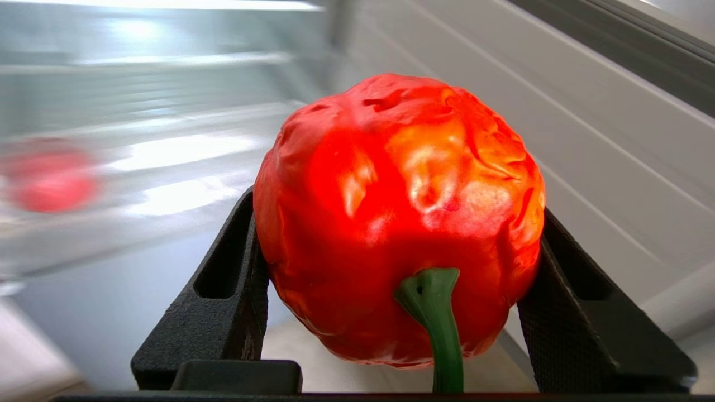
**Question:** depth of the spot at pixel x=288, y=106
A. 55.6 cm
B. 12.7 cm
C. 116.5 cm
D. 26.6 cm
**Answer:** A

